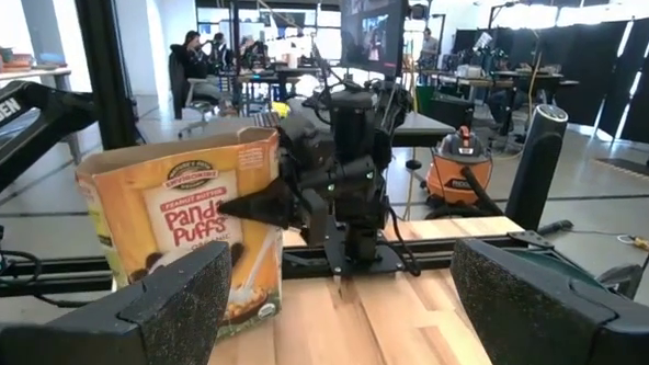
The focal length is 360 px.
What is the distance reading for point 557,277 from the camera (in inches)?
2.99

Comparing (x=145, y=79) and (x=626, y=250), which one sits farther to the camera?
(x=145, y=79)

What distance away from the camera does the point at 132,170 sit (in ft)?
1.03

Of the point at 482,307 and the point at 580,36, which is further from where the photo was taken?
the point at 580,36

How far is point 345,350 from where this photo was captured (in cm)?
45.4

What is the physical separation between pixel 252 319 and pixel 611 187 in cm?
376.3

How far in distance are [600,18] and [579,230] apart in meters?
3.17

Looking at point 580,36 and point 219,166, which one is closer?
point 219,166

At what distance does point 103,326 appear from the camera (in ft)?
0.18

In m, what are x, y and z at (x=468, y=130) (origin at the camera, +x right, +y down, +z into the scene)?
(1.135, -0.406, 2.833)

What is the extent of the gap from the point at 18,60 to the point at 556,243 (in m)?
3.88

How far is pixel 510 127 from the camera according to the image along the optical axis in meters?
4.32

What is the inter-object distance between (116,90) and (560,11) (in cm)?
548.2

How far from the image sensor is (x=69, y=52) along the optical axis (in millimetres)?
3548

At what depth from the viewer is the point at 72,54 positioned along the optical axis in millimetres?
3560

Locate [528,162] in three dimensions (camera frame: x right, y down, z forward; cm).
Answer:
(83.9, -8.1, 147.6)

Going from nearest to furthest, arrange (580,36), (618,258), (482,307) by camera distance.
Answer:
1. (482,307)
2. (618,258)
3. (580,36)

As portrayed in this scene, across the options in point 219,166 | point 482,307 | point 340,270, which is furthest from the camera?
point 340,270

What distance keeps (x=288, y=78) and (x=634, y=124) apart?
145.68 inches

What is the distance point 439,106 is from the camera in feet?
14.92

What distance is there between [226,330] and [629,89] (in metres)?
4.97

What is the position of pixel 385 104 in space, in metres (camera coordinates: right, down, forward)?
(0.089, -0.114, 0.527)

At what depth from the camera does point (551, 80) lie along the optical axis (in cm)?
386.8
